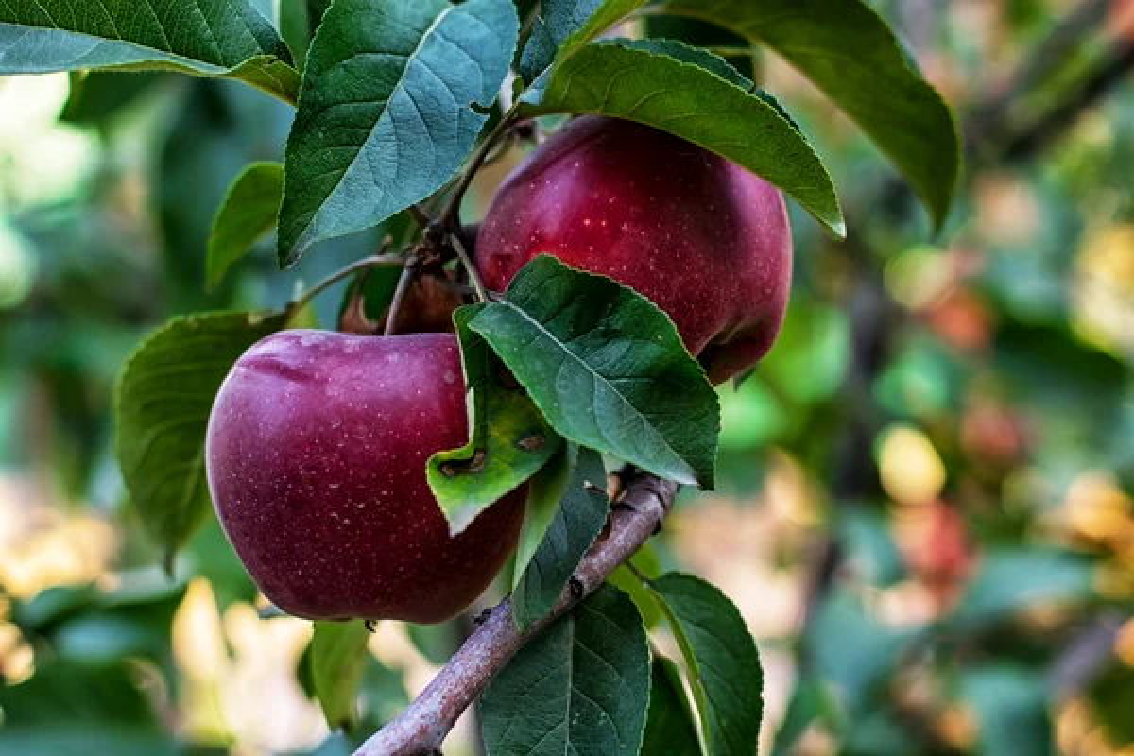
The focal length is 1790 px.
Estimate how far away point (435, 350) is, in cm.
43.0
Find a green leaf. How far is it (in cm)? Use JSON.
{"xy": [692, 118], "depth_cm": 41.2}
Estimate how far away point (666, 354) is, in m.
0.396
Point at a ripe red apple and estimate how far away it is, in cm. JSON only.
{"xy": [350, 475], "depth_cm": 41.9}
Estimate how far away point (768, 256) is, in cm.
46.0
